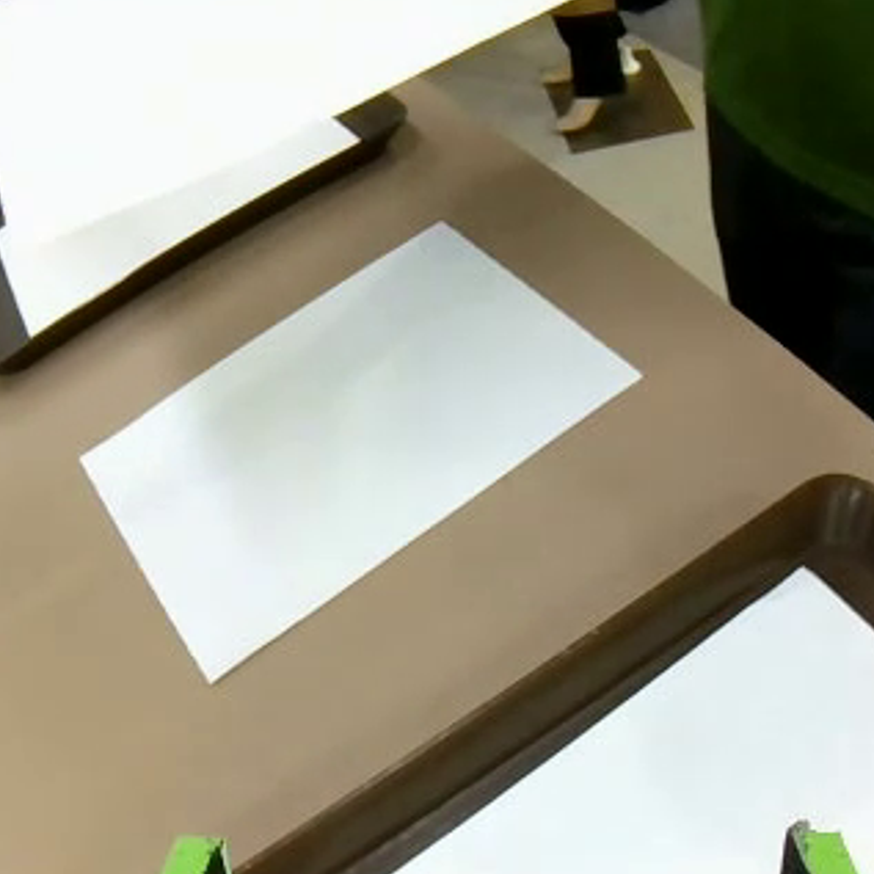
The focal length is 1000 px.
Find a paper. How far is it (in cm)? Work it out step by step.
Position in the image: (334, 439)
Edge pixels: (144, 571), (540, 296)
Span in pixels = sqrt((540 - 144)^2 + (571 - 296)^2) = 482 px
Physical span ≈ 29.4 cm
Distance = focal length * physical span / span in pixels = 1000 * 29.4 / 482 = 61.0 cm
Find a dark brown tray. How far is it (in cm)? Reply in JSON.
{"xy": [836, 525], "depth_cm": 46.9}
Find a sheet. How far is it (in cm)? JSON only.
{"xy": [279, 56], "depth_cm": 43.3}
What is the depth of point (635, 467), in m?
0.527
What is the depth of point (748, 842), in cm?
40.6
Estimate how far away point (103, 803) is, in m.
0.479
